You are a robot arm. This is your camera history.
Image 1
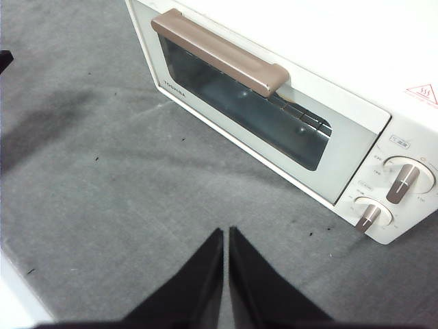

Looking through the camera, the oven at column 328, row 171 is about 12 inches away.
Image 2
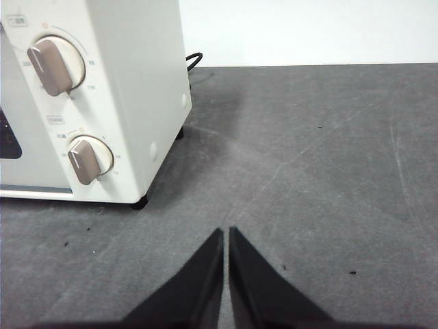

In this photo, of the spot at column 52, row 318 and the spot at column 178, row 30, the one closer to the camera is the spot at column 52, row 318.
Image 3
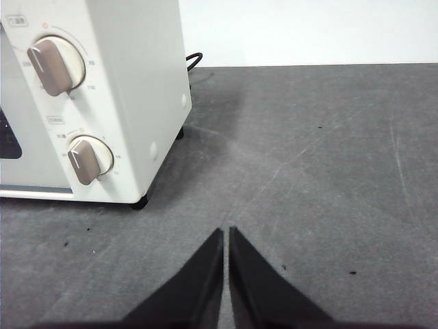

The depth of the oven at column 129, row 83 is 10 inches.
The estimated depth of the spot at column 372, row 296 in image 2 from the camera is 9 inches.
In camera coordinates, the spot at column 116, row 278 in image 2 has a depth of 10 inches.
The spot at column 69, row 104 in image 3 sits 9 inches from the camera.
